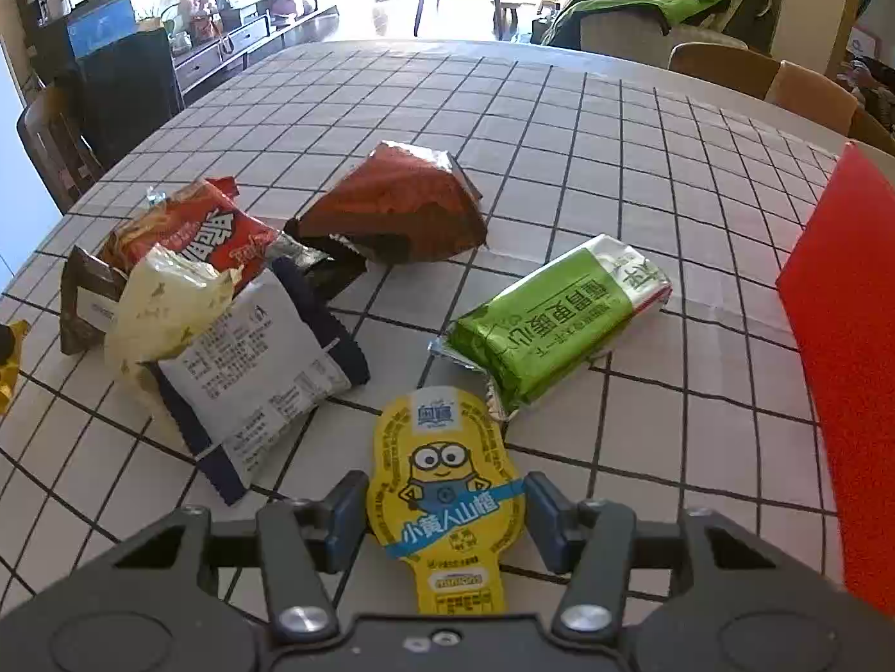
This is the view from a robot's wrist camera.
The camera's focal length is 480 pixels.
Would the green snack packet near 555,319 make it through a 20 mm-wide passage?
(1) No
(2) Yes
1
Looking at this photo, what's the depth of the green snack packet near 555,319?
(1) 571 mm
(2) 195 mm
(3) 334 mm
2
